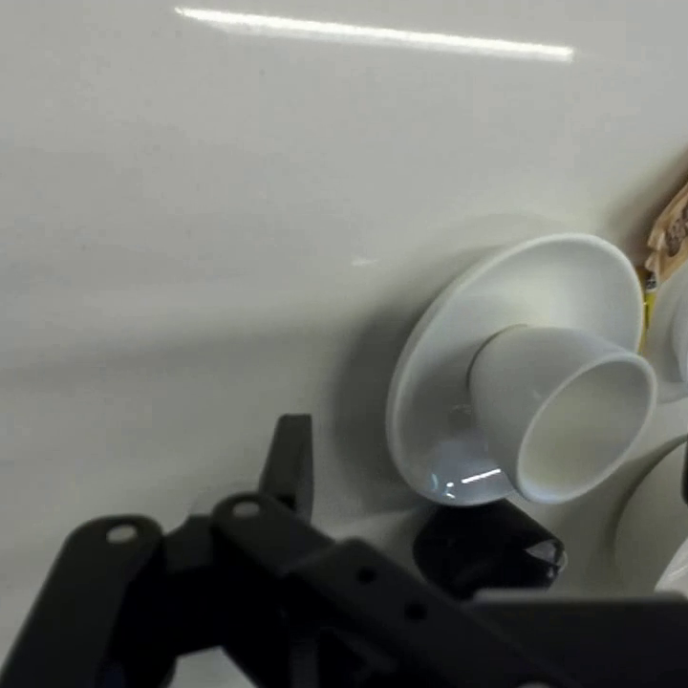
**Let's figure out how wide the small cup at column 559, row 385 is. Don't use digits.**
seven centimetres

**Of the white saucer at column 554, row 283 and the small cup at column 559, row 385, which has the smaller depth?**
the small cup

